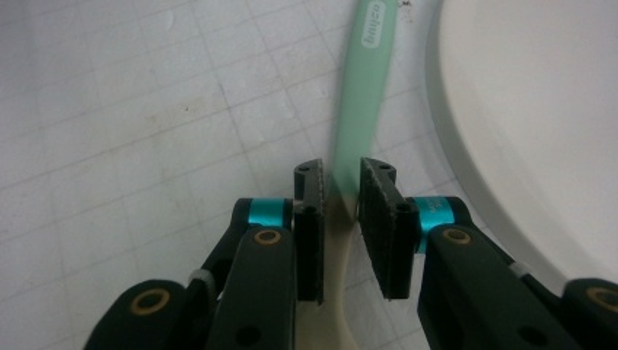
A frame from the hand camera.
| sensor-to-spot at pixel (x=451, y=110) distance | 11.1 centimetres |
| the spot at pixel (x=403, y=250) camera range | 7.1 centimetres |
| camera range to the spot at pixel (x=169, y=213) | 11.2 centimetres |
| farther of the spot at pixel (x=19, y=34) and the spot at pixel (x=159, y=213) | the spot at pixel (x=19, y=34) |
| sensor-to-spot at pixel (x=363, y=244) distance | 9.8 centimetres |
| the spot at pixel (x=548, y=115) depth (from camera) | 11.0 centimetres |
